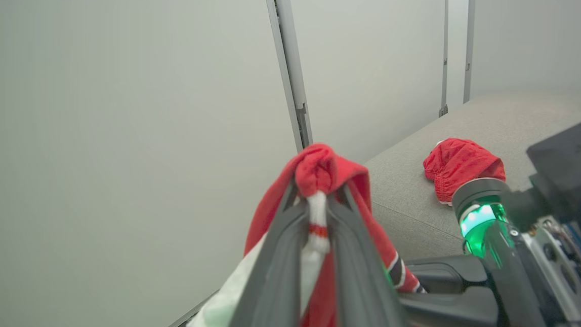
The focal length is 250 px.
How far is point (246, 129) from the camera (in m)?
0.67
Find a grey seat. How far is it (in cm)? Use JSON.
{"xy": [509, 121], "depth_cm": 74.1}
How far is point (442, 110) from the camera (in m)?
1.54
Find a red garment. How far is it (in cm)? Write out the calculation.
Location: (459, 162)
Endpoints: (428, 178), (491, 153)
Size in pixels = √((491 - 428)² + (178 - 153)²) = 68 px
Physical size ≈ 12.6 cm
Distance from the camera = focal length · physical size / size in pixels = 250 · 12.6 / 68 = 46.3 cm
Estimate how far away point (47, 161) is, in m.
0.41
